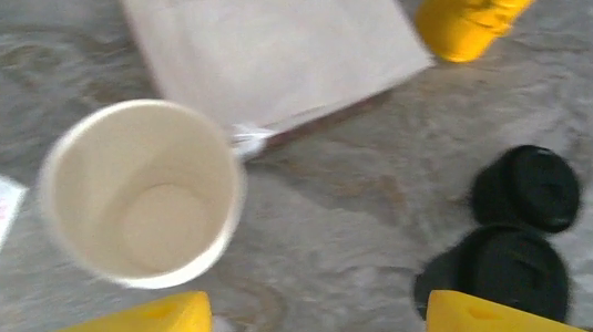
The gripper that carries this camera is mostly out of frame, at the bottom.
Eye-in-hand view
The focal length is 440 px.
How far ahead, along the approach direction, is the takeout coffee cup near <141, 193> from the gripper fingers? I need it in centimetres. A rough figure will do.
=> 19
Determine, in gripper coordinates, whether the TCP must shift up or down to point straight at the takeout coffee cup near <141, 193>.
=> down
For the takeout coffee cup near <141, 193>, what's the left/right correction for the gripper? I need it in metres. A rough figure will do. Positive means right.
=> -0.12
